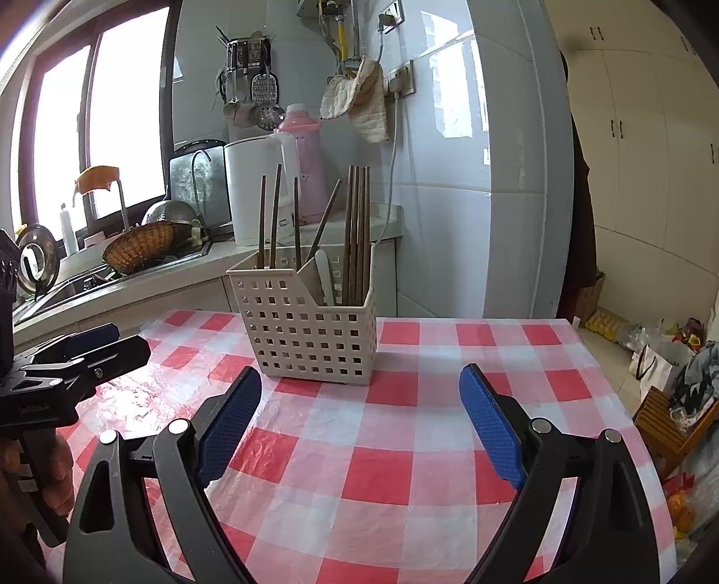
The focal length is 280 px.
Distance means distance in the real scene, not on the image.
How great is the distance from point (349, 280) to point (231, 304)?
434 mm

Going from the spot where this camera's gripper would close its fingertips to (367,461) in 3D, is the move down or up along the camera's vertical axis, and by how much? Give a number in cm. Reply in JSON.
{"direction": "down", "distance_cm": 11.4}

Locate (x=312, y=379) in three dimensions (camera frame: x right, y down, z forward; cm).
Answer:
(-6.0, 10.0, 32.4)

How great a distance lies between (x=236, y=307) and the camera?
0.629m

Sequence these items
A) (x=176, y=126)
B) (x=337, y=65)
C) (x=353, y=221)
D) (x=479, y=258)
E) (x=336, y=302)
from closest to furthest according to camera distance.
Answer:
(x=353, y=221) < (x=336, y=302) < (x=479, y=258) < (x=337, y=65) < (x=176, y=126)

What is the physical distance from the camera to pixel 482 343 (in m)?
0.369

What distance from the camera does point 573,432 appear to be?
0.661ft

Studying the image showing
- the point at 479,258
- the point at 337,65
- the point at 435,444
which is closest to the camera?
the point at 435,444

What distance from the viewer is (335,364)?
1.000 feet

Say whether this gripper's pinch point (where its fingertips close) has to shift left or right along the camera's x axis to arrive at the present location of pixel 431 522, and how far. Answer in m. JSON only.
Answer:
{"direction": "right", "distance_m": 0.054}

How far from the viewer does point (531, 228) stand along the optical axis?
19.28 inches

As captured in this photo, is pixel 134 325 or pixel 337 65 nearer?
pixel 134 325

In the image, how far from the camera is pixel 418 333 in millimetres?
408

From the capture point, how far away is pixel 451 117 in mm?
425

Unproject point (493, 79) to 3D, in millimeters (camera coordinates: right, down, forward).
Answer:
(230, -379, 330)

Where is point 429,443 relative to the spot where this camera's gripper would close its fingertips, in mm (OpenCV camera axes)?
(64, 104, 105)

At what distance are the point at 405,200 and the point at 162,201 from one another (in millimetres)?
709

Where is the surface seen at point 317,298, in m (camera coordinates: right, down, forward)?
(-0.052, 0.002, 0.320)

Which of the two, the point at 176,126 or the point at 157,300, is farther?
the point at 176,126

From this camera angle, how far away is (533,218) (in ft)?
1.579

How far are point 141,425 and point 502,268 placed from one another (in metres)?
0.644

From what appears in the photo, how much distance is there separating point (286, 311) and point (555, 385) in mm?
332

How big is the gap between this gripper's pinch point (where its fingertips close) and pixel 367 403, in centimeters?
18.0

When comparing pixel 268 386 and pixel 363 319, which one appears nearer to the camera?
pixel 363 319

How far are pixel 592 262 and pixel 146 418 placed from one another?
0.935 m

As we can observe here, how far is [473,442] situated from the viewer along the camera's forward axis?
0.225 metres

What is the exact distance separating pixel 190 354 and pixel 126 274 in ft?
1.267
